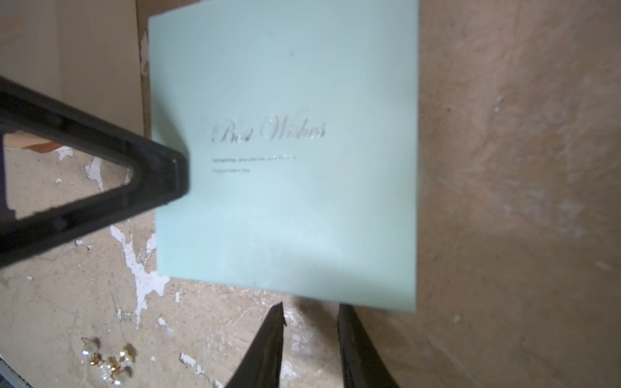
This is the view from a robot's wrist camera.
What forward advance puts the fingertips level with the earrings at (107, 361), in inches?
0.9
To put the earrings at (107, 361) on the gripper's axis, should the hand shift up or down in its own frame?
down
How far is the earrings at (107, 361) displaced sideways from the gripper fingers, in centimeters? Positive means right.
-13.9
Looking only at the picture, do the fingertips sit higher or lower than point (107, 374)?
higher
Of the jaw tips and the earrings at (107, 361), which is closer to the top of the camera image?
the jaw tips
